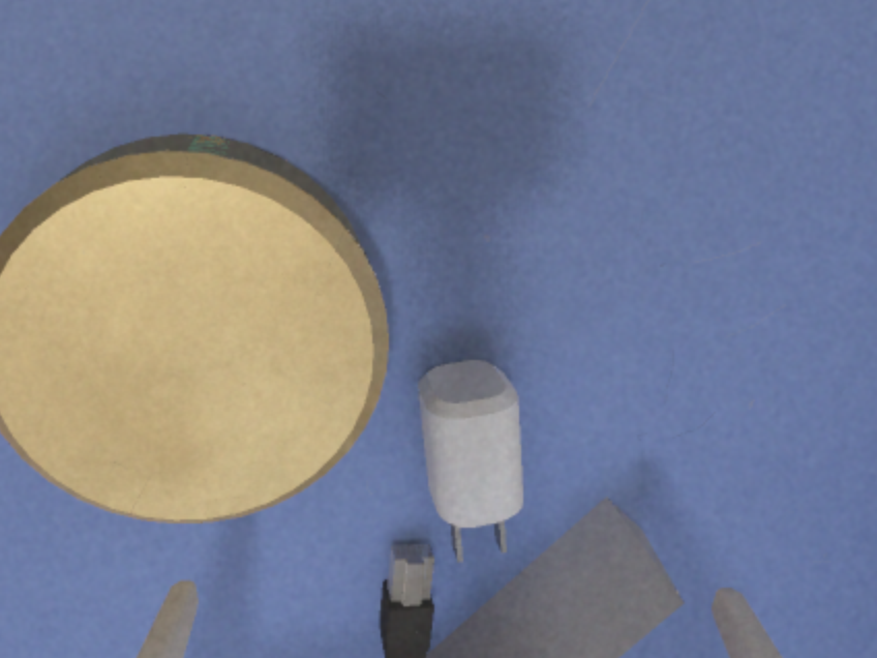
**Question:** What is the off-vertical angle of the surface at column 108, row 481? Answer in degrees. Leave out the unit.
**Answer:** 90

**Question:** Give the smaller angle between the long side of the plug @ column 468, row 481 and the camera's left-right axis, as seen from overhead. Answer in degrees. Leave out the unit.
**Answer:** 85

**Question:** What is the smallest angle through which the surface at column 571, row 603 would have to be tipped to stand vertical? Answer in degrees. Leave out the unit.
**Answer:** 0

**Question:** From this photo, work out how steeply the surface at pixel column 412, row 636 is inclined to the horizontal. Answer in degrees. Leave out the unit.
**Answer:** 0

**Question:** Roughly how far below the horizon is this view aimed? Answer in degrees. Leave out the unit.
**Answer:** 64

